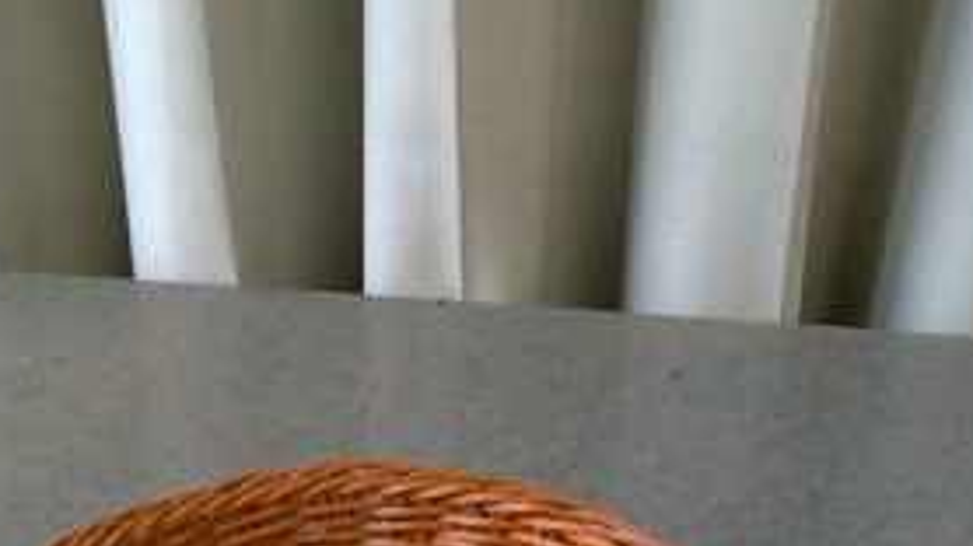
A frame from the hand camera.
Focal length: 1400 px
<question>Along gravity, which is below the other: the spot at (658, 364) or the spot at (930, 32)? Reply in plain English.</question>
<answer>It's the spot at (658, 364).</answer>
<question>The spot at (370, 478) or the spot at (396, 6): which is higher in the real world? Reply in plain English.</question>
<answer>It's the spot at (396, 6).</answer>
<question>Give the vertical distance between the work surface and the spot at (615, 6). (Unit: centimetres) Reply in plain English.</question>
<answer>It's 14.7cm up.</answer>
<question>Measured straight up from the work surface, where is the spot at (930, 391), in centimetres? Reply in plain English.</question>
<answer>It's 0.0cm up.</answer>
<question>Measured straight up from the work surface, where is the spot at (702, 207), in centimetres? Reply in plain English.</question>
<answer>Its height is 6.0cm.</answer>
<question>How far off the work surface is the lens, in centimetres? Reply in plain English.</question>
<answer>The camera is at 31.3cm.</answer>
